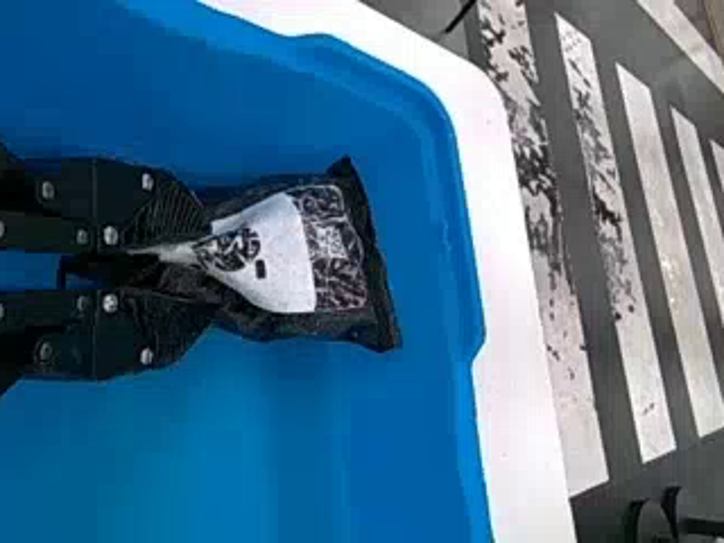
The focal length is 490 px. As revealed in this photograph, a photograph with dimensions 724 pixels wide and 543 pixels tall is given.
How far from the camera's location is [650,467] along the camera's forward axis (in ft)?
6.918

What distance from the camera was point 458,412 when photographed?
194mm

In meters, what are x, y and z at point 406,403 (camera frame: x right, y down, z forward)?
(0.019, 0.057, 0.211)

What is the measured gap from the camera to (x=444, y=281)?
0.202m

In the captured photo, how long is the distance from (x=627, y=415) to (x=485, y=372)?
6.984 feet

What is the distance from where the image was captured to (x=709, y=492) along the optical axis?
2471mm

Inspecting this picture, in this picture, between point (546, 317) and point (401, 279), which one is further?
point (546, 317)

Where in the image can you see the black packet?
(270, 263)

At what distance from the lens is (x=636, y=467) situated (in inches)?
79.87

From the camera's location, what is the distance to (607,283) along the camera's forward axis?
2204mm

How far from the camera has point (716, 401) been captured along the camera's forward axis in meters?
2.814

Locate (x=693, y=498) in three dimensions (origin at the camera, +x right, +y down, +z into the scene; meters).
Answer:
(1.580, 1.087, 2.321)

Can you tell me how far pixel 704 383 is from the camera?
108.40 inches

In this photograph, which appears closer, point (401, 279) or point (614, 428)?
point (401, 279)

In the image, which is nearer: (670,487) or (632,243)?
(670,487)

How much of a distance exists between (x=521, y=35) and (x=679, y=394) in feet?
6.374

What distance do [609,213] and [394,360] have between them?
8.222ft

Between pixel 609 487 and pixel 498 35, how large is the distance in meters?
1.866
